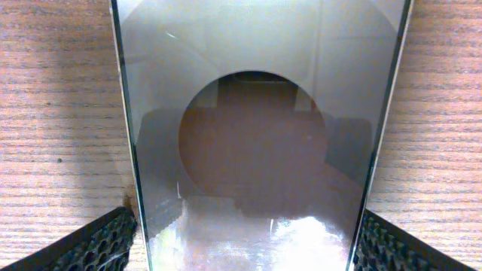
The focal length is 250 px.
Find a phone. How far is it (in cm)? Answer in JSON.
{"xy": [258, 77], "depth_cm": 7.7}
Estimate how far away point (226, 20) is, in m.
0.07
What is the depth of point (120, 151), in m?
0.09
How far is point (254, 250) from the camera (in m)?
0.10
